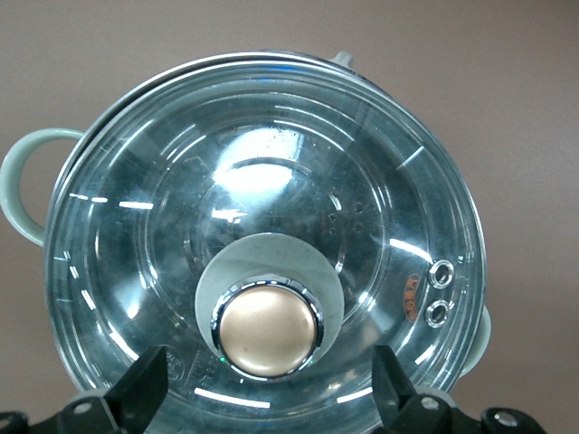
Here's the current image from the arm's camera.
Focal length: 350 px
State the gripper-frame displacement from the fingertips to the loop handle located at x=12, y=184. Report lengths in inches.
left by 5.9 / up by 3.1 / forward by 1.6
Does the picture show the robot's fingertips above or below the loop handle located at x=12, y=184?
below
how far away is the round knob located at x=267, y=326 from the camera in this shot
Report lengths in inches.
5.4
